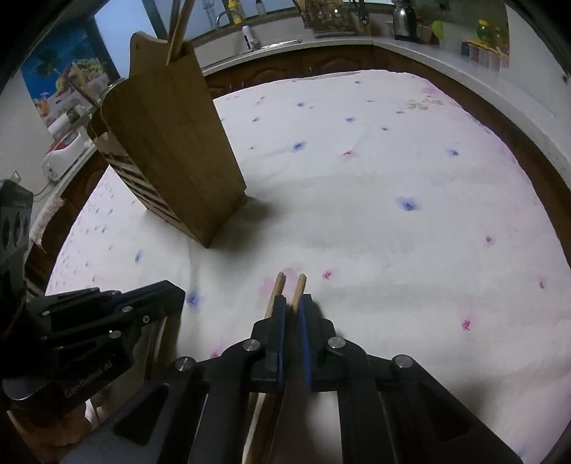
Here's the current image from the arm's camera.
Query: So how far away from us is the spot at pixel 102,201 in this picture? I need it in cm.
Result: 30.8 centimeters
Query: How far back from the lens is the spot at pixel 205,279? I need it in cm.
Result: 15.4 centimeters
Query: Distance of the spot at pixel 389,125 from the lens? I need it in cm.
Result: 21.2 centimeters
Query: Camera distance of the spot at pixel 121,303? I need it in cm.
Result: 11.0 centimeters
